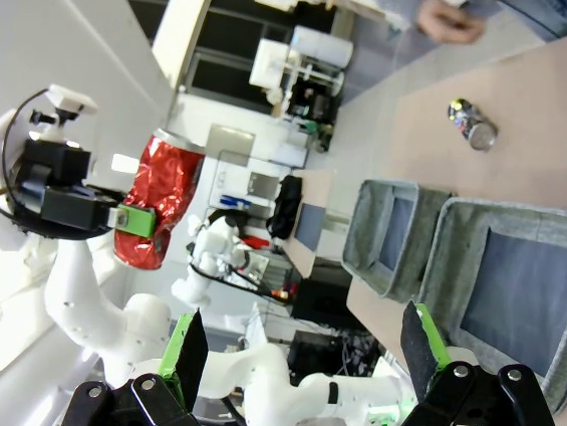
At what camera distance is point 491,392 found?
0.085m

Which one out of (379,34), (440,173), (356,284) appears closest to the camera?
(440,173)

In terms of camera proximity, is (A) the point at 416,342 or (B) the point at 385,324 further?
(B) the point at 385,324

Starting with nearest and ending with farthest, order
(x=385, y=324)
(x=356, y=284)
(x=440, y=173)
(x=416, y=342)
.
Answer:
1. (x=416, y=342)
2. (x=440, y=173)
3. (x=385, y=324)
4. (x=356, y=284)

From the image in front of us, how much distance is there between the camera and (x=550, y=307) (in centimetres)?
35.6

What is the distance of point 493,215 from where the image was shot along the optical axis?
1.619 ft

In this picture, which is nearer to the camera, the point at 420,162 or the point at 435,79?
the point at 420,162

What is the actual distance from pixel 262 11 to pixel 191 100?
168.5 centimetres

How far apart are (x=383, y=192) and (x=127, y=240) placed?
27.02 inches

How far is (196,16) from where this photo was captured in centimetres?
428.8

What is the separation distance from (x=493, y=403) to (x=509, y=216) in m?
0.463

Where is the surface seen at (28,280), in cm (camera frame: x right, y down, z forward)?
(-194.4, 51.0, 231.7)

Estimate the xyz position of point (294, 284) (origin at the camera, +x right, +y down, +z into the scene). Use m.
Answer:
(0.060, 0.385, 1.963)

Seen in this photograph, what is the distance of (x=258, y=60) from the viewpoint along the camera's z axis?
15.456 ft

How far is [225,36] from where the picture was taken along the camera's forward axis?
4884 millimetres

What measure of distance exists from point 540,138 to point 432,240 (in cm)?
26.7

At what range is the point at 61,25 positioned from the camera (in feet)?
7.023

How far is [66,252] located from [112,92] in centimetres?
347.4

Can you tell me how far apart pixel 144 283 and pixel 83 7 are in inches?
156.48

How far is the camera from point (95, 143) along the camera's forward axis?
3.269 meters

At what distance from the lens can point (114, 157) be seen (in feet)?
12.527

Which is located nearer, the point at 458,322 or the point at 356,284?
the point at 458,322

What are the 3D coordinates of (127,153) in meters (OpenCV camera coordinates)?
(-1.870, -0.728, 4.152)
